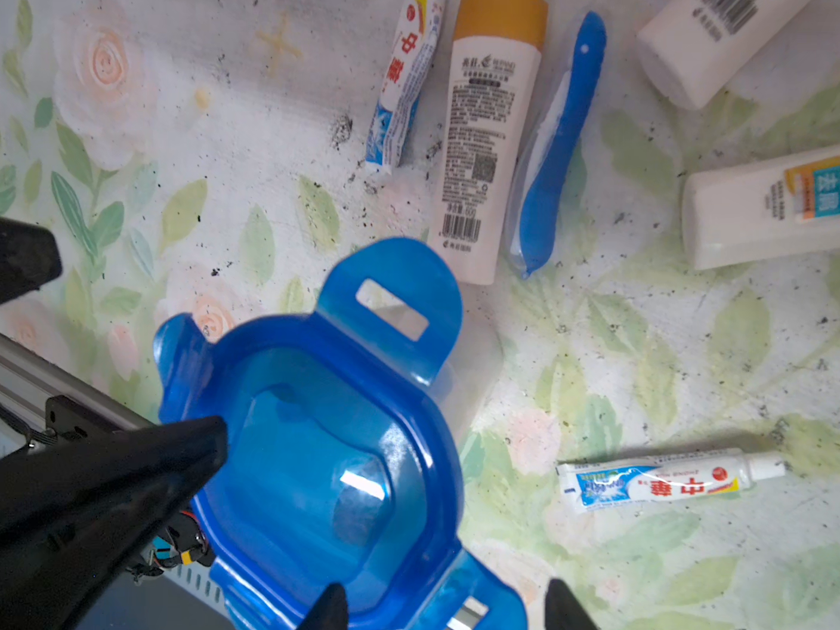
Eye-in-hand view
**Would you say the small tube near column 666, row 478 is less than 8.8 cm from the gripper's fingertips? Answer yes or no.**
no

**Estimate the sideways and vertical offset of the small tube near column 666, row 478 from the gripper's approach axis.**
right 11.3 cm, down 5.1 cm

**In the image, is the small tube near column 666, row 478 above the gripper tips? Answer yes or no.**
yes

